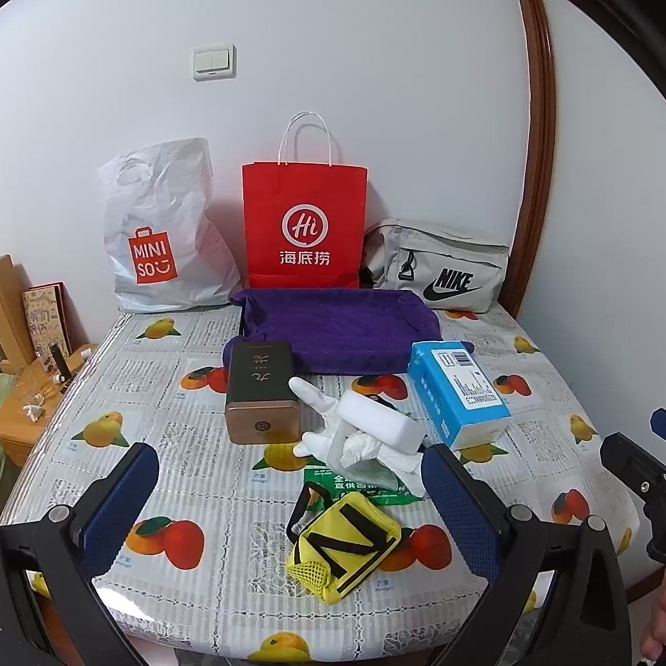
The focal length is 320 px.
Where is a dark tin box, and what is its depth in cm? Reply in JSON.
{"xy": [263, 392], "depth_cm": 34.3}
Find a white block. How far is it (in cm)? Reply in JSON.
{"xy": [380, 420], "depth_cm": 27.0}
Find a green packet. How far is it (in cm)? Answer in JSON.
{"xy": [347, 484], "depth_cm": 30.2}
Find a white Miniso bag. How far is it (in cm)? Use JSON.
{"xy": [165, 235], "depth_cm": 47.2}
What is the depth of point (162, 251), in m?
0.488
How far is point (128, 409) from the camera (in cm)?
39.1
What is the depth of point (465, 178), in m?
0.593
